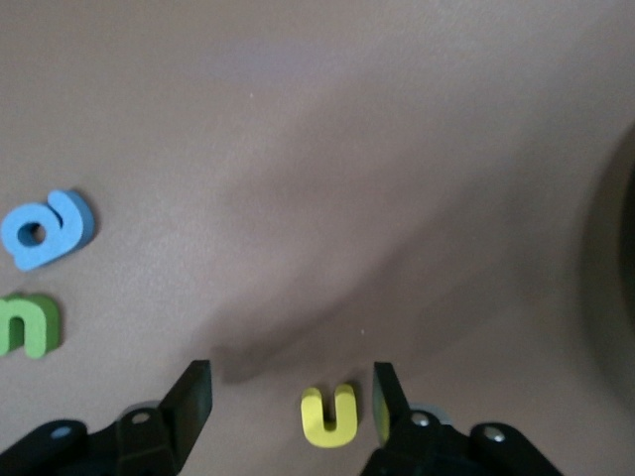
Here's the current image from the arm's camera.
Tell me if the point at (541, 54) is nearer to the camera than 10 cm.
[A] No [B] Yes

[A]

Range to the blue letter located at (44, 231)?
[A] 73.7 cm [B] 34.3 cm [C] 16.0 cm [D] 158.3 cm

[C]

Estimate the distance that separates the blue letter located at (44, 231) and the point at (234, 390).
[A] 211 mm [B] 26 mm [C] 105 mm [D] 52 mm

[C]

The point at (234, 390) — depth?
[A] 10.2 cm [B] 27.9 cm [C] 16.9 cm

[C]

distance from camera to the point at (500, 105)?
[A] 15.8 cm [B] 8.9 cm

[A]

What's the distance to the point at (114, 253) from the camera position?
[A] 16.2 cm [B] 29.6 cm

[A]

